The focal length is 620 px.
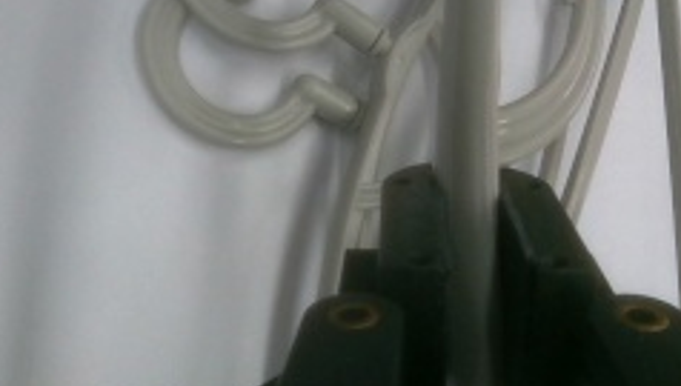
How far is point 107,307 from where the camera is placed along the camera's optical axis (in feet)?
0.624

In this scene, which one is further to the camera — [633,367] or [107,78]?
[107,78]

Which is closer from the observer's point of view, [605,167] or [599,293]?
[599,293]

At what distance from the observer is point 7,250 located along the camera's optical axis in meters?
0.179

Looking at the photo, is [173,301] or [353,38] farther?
[353,38]

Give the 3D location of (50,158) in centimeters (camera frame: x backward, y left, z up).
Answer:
(-18.7, 8.3, 1.0)

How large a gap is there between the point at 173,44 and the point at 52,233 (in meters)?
0.069

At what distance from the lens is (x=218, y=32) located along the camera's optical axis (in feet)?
0.699

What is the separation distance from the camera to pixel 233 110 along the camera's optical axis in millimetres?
218

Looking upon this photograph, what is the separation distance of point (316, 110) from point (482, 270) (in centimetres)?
15.0

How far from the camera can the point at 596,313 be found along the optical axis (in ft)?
0.224

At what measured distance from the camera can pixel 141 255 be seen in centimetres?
19.7

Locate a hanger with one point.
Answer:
[464, 41]

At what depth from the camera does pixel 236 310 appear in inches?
8.28

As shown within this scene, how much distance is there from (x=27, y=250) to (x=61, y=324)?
23 mm

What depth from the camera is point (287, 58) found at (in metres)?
0.232

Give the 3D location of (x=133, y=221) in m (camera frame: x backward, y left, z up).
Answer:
(-0.197, 0.063, -0.009)

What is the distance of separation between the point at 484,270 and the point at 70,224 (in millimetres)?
140
